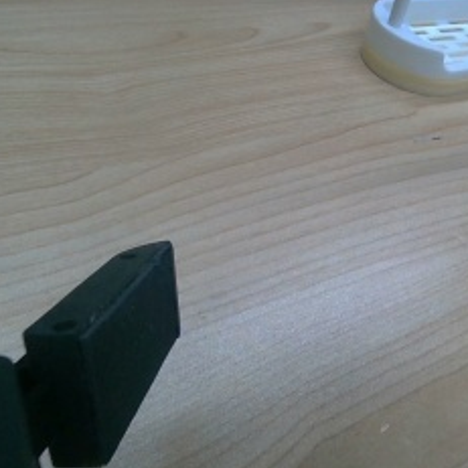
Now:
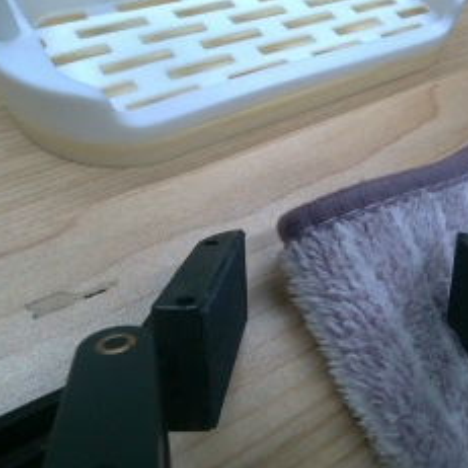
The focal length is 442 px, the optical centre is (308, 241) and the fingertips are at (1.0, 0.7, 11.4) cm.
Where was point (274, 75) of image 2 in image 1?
out of view
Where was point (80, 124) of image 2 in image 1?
[425, 66]
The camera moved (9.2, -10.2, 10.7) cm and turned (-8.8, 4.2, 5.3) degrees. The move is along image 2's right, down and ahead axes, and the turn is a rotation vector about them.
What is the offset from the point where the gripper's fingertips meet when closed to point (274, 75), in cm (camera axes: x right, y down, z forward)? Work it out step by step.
Same point in image 1: out of view, so can't triangulate
Estimated depth ≈ 13.1 cm
Right of the camera = (x − centre x) × depth / focal length = (274 − 308) × 13.1 / 442 = -1.0 cm
Down from the camera = (y − centre y) × depth / focal length = (75 − 241) × 13.1 / 442 = -4.9 cm
From the fingertips = (right, down, depth) − fingertips = (-1.0, -4.9, 13.1) − (1.0, 0.7, 11.4) = (-2.0, -5.6, 1.7) cm
If I closed now, would that point be between the fingertips? no
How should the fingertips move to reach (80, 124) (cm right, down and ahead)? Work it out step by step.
Same point in image 1: (425, 66)
Lens distortion: small
Without the rotation = (425, 66) rotated by (8.8, -4.2, -5.3) degrees = (378, -24)
Parallax in x = 378 − 80 = 298 px
Pixels from centre = 378 − 308 = 70 px
Depth = (focal length × move right − pixels from centre × move ahead) / parallax = (442 × 9.2 − 70 × 10.7) / 298 = (4066.4 − 749) / 298 = 3317.4 / 298 = 11.1 cm
Right of the camera = (x − centre x) × depth / focal length = (80 − 308) × 11.1 / 442 = -5.7 cm
Down from the camera = (y − centre y) × depth / focal length = (124 − 241) × 11.1 / 442 = -2.9 cm
From the fingertips = (right, down, depth) − fingertips = (-5.7, -2.9, 11.1) − (1.0, 0.7, 11.4) = (-6.7, -3.6, -0.3) cm
If I closed now, would that point be between the fingertips? no
